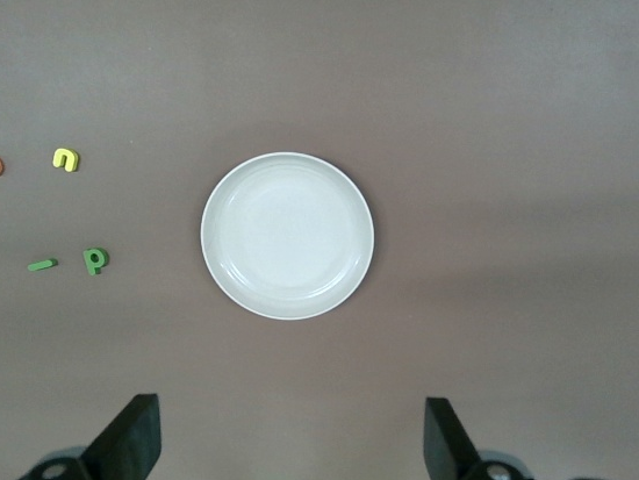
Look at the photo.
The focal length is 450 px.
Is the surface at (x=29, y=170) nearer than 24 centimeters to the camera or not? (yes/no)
No
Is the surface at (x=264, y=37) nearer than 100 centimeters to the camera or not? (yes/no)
Yes
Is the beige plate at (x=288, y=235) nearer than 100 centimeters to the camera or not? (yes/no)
Yes
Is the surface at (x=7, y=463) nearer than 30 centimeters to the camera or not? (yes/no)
No
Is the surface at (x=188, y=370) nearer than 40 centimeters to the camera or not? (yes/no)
No
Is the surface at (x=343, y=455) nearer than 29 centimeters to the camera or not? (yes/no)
No
